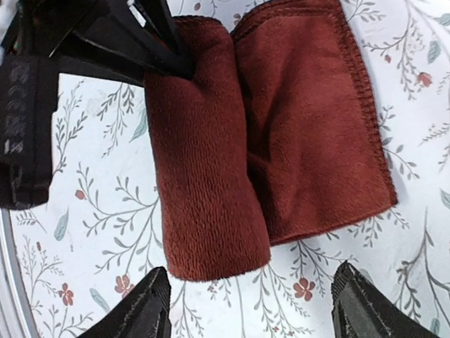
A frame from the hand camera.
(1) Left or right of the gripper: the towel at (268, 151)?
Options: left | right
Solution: right
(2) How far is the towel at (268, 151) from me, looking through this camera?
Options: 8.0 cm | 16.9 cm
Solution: 16.9 cm
